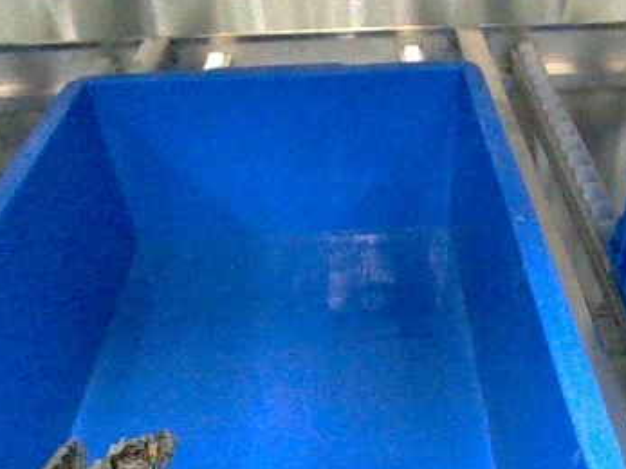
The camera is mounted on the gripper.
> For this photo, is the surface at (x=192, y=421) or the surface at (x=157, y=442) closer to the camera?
surface at (x=157, y=442)
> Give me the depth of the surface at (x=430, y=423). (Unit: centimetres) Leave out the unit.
53.7
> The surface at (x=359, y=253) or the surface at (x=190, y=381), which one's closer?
surface at (x=190, y=381)
